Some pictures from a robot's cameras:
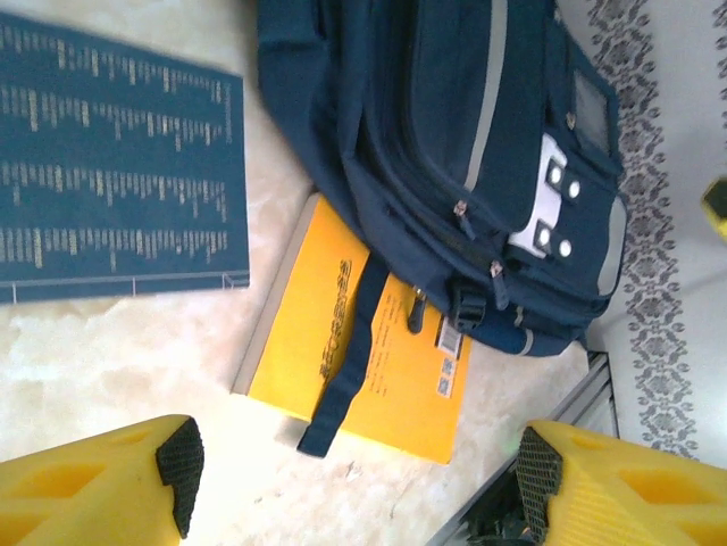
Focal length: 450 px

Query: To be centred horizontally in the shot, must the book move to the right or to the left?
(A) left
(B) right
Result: B
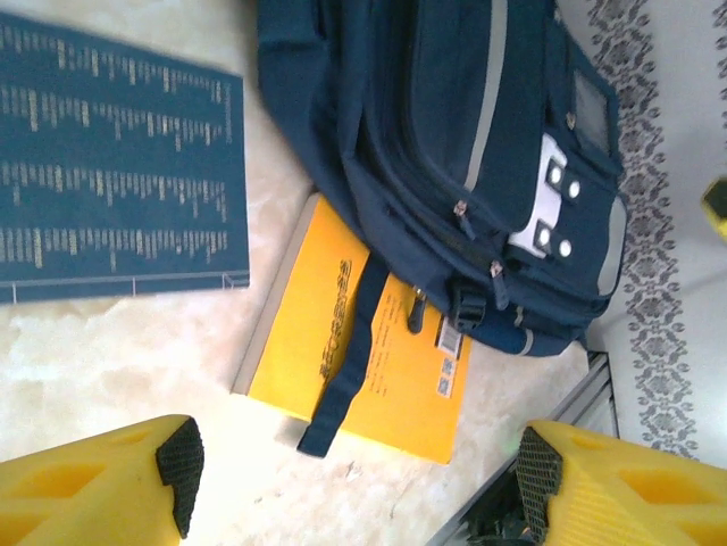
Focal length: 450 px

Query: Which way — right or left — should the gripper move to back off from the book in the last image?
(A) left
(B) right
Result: B
